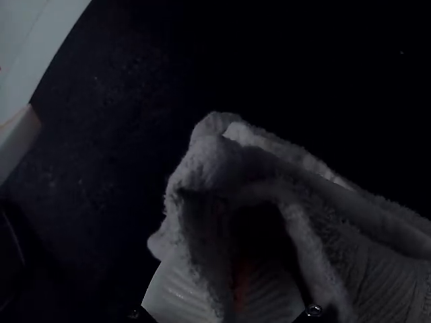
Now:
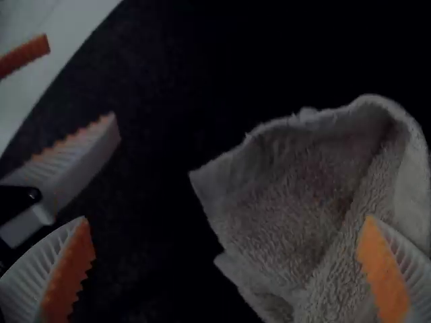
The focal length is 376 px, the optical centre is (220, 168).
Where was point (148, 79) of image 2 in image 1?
[101, 93]
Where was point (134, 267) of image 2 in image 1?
[97, 259]
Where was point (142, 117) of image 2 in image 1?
[97, 127]
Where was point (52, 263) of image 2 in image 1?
moved
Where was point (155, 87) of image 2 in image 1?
[106, 99]
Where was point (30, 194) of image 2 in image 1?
moved
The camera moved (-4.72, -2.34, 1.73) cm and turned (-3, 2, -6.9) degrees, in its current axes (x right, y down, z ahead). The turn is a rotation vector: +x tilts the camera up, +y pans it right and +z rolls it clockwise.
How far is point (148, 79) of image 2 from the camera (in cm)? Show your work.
Match in image 1: (101, 93)
Lens distortion: too large to triangulate
Depth ≈ 27.0 cm
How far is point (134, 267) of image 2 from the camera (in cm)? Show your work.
Match in image 1: (97, 259)
Lens distortion: too large to triangulate
Depth ≈ 23.0 cm
